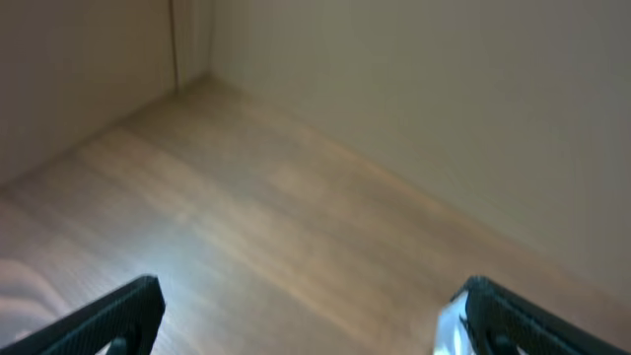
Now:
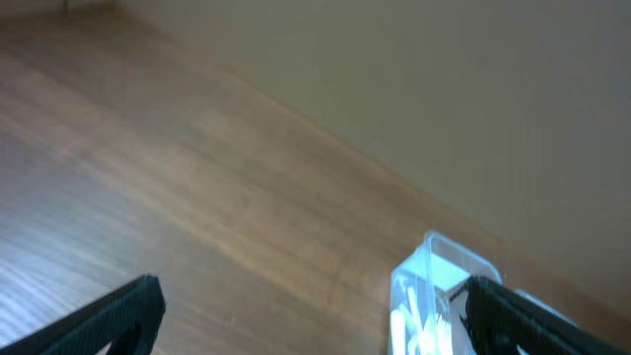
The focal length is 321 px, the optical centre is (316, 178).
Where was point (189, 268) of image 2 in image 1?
[267, 310]
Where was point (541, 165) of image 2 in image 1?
[616, 209]
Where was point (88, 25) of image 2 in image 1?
[191, 99]
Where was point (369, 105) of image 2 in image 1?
[425, 148]
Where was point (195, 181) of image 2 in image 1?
[272, 234]
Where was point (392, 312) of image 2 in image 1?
[436, 352]
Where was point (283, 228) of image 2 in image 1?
[342, 272]
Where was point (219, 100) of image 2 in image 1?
[290, 152]
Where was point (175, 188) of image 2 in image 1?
[257, 241]
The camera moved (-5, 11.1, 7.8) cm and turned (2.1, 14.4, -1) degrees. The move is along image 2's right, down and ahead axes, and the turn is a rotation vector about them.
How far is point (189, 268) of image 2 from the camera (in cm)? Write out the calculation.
Same point in image 1: (267, 310)
Lens distortion: small
Corrected for the turn = (267, 310) rotated by (-2.1, -14.4, 1) degrees = (175, 333)
Disparity in y = 333 − 268 = 65 px
Pixels from centre = 333 − 178 = 155 px
Depth = (focal length × move down − pixels from centre × move ahead) ÷ disparity = (321 × 11.1 − 155 × 7.8) ÷ 65 = (3563.1 − 1209) ÷ 65 = 2354.1 ÷ 65 = 36.2 cm
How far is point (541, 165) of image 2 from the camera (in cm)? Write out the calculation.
Same point in image 1: (616, 209)
Lens distortion: small
Corrected for the turn = (616, 209) rotated by (-2.1, -14.4, 1) degrees = (492, 219)
Disparity in y = 219 − 165 = 54 px
Pixels from centre = 219 − 178 = 41 px
Depth = (focal length × move down − pixels from centre × move ahead) ÷ disparity = (321 × 11.1 − 41 × 7.8) ÷ 54 = (3563.1 − 319.8) ÷ 54 = 3243.3 ÷ 54 = 60.1 cm
